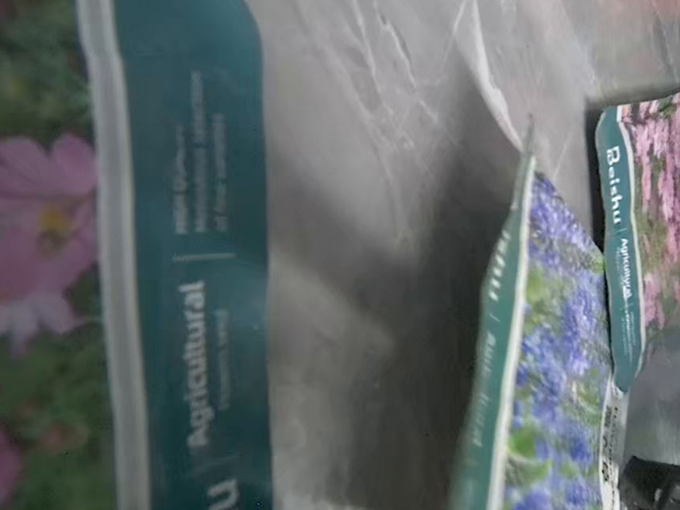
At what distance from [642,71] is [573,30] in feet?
0.254

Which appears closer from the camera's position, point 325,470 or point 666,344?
point 325,470

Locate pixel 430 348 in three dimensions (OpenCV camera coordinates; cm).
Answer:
(2.3, 2.2, 13.4)

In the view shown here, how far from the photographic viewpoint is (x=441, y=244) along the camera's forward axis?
5.28 inches

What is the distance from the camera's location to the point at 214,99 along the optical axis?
0.091 m

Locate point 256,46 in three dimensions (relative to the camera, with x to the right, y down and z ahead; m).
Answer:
(-0.013, -0.034, 0.096)

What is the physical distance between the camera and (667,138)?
238 millimetres

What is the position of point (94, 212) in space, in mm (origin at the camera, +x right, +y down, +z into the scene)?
(-32, -5, 81)

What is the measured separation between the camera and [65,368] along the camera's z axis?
78 millimetres

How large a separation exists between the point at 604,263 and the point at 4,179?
183 mm

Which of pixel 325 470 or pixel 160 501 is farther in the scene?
pixel 325 470

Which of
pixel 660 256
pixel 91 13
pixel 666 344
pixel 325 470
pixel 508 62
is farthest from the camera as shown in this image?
pixel 666 344

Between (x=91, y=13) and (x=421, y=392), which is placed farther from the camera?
(x=421, y=392)

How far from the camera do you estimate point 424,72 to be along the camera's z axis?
12.8 centimetres

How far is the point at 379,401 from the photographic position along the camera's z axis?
0.122 m

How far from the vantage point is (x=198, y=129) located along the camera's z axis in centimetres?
9.0

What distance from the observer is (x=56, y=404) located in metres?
0.077

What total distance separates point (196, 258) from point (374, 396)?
5.2cm

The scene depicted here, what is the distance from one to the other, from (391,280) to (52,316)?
6.6 centimetres

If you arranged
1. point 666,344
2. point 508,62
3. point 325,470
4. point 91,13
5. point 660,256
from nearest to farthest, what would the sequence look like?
point 91,13, point 325,470, point 508,62, point 660,256, point 666,344

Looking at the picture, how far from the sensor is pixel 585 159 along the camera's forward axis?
191 mm

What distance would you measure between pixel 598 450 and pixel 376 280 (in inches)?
4.64
